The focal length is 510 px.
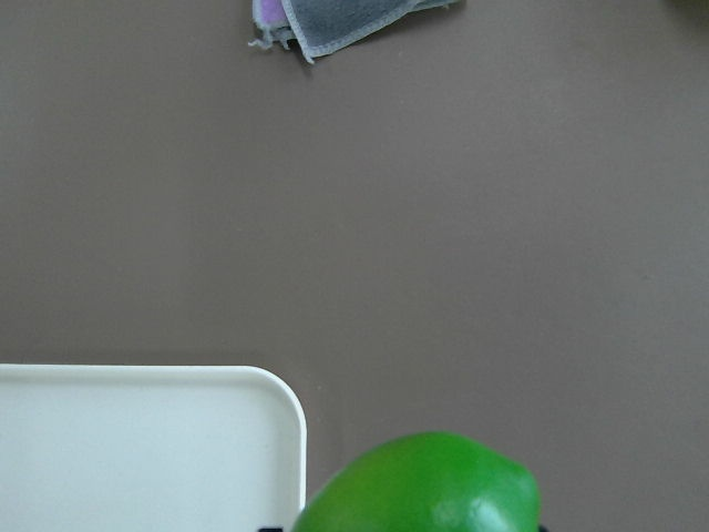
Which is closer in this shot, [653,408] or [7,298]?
[653,408]

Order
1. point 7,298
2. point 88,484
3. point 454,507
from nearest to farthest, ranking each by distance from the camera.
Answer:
1. point 454,507
2. point 88,484
3. point 7,298

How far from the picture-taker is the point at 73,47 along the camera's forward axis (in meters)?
0.35

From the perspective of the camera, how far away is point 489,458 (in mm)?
174

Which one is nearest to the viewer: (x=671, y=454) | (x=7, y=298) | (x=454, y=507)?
(x=454, y=507)

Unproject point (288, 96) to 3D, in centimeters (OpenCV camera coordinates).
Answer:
(-4.1, -10.2, 31.3)

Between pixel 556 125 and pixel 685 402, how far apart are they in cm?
15.6

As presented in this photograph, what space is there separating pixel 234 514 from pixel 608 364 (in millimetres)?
210

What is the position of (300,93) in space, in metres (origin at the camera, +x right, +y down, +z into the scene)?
(-0.034, -0.104, 0.312)

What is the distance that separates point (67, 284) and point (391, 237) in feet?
0.66

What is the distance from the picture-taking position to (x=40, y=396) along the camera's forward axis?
0.30 metres

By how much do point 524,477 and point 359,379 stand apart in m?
0.10

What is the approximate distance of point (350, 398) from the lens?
27.5 centimetres

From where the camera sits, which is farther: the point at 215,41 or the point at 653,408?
the point at 215,41

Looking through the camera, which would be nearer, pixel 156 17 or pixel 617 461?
pixel 617 461

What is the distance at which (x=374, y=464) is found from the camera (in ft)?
0.50

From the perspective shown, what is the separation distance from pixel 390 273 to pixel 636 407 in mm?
139

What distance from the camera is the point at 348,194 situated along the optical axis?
0.970 ft

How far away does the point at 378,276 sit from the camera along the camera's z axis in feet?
0.93

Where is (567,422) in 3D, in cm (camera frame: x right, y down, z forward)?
(10.6, 7.9, 25.6)

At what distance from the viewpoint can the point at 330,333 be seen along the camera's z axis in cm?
28.3

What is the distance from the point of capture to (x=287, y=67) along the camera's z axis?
31.7 centimetres

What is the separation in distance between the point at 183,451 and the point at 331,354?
0.10m
